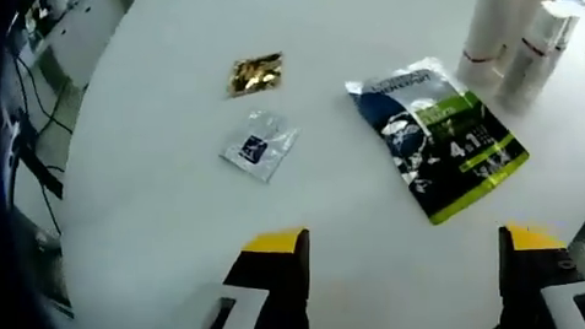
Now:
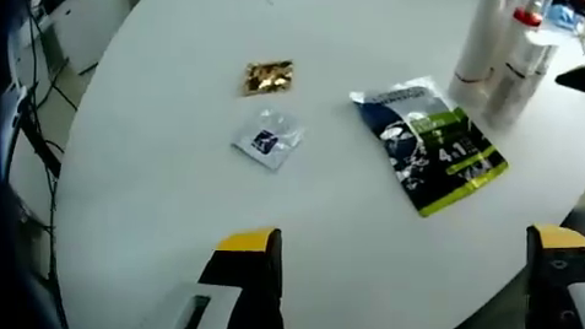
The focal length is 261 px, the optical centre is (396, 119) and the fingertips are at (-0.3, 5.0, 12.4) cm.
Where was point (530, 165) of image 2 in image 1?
[552, 152]
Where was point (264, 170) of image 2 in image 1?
[254, 181]
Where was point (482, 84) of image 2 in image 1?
[494, 62]
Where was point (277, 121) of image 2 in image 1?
[266, 124]
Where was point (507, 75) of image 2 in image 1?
[522, 52]
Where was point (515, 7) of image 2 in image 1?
out of view
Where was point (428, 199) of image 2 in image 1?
[440, 203]
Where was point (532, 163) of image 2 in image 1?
[554, 150]
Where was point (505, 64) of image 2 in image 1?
[521, 40]
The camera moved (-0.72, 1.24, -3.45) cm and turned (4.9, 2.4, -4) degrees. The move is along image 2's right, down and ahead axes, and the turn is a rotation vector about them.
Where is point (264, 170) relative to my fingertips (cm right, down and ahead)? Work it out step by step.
Same point in image 1: (254, 181)
Lens distortion: too large to triangulate
Estimated depth ≈ 21.4 cm
Right of the camera ≈ -12.1 cm
Down from the camera ≈ 4.6 cm
From the fingertips = (right, down, depth) - fingertips = (-12.1, 4.6, 21.4) - (-0.3, 5.0, 12.4) = (-11.8, -0.4, 9.0) cm
Would closing now pinch that exact spot? no
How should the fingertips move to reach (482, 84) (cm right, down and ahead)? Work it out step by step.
Same point in image 1: (494, 62)
Lens distortion: small
With the camera's turn undone = (494, 62) rotated by (-4.9, -2.4, 4) degrees = (483, 92)
Disparity in y = 92 - 84 = 8 px, too small to triangulate
Estimated depth ≈ 32.0 cm
Right of the camera ≈ 11.1 cm
Down from the camera ≈ -4.5 cm
From the fingertips = (right, down, depth) - fingertips = (11.1, -4.5, 32.0) - (-0.3, 5.0, 12.4) = (11.4, -9.5, 19.6) cm
Would closing now pinch that exact spot? no
